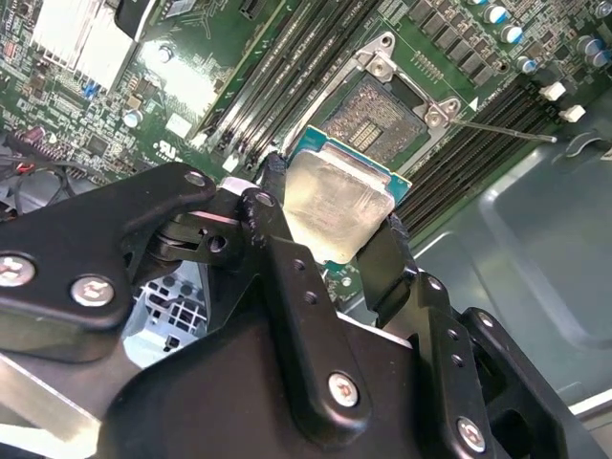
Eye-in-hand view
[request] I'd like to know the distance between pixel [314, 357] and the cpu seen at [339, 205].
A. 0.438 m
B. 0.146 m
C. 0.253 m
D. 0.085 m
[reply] D
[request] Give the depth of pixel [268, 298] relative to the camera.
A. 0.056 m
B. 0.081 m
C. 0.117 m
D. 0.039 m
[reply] B
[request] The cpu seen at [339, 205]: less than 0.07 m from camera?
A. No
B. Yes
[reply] A
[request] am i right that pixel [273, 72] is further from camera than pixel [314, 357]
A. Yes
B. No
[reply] A
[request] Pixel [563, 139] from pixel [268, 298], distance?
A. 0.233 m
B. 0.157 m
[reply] A
